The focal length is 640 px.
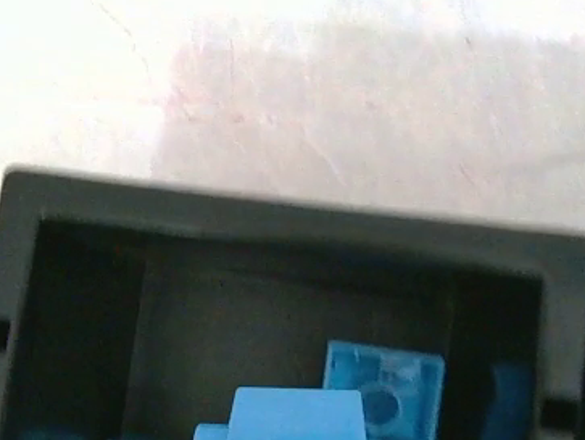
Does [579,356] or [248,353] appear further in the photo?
[248,353]

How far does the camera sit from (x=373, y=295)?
7.74 inches

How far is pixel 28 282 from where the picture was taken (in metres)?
0.126

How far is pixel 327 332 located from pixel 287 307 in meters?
0.015

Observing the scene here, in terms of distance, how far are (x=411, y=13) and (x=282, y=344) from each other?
0.115 metres

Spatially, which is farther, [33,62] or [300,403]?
[33,62]

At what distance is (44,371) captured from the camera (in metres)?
0.137

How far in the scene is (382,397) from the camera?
0.169 m

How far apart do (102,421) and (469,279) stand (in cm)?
11.2

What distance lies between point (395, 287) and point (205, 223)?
6.7cm

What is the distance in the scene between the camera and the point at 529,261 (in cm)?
12.2

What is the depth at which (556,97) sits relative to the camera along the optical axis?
0.678 ft

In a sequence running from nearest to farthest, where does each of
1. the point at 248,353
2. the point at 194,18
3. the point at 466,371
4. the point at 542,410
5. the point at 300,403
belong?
the point at 300,403
the point at 542,410
the point at 466,371
the point at 248,353
the point at 194,18

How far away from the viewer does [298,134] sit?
20.9cm

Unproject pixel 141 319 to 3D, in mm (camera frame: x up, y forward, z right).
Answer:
(-32, 200, -49)

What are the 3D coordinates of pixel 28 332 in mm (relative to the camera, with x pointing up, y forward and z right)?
(-24, 128, -55)

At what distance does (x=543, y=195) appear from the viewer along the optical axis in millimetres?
201

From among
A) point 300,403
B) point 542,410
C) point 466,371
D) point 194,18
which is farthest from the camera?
point 194,18

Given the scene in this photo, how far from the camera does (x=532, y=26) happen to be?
0.211m

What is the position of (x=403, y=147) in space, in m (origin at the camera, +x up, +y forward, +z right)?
(0.023, 0.207, 0.035)

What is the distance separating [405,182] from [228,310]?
0.227ft

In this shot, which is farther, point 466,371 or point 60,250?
point 466,371

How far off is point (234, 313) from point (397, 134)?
77 millimetres
